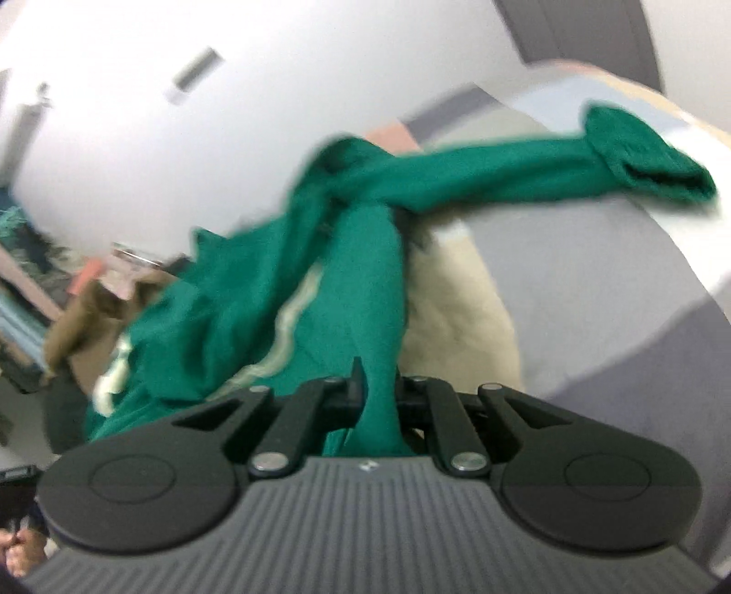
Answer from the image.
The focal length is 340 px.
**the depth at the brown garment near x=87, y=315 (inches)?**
22.2 inches

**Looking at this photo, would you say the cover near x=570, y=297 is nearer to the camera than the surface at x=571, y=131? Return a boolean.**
true

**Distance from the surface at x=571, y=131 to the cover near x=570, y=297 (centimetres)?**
26.3 centimetres

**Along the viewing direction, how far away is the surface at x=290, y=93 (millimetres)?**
1371 millimetres

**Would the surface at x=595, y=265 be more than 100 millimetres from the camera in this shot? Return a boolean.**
true

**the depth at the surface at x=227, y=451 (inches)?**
2.4 inches

